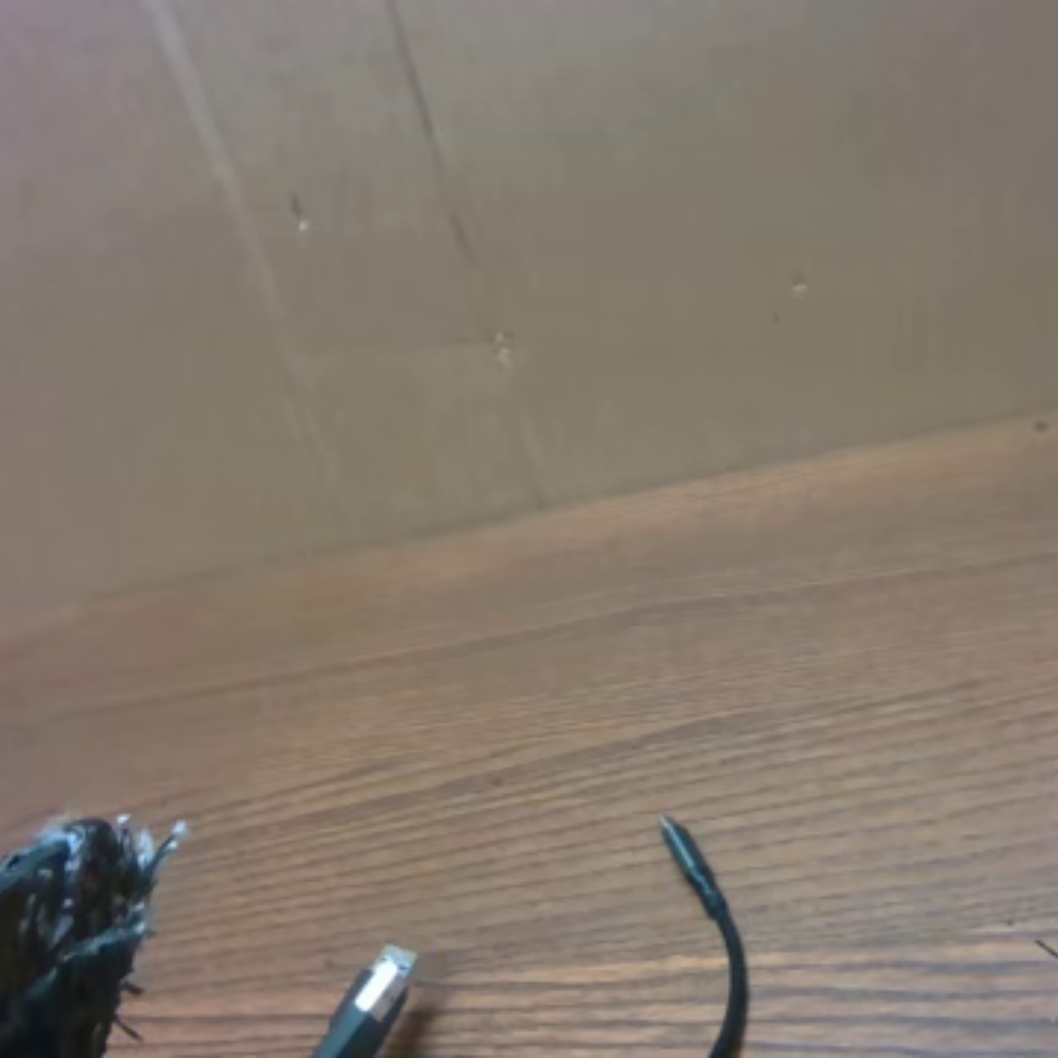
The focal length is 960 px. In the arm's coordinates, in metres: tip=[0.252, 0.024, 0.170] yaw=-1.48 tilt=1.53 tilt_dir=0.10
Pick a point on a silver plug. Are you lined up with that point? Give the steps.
Silver plug: at (374, 1000)
Where the gripper would land if it went straight down: below the picture
Error right in the picture ≈ -0.122 m
Error up in the picture ≈ 0.124 m
Picture right, in the arm's axes = (cos(yaw), sin(yaw)) = (cos(-1.48), sin(-1.48)) = (0.091, -0.996)
Picture up, in the arm's axes = (-sin(yaw), cos(yaw)) = (0.996, 0.091)
Move = error right · picture right + error up · picture up = -0.122 · (0.091, -0.996) + 0.124 · (0.996, 0.091) = (0.112, 0.133) m
Target = tip + move = (0.252, 0.024) + (0.112, 0.133) = (0.364, 0.157) m
Distance to move = √(0.112² + 0.133²) = 0.174 m
Lined up (within 0.02 m)? 0.174 ≥ 0.02, so no
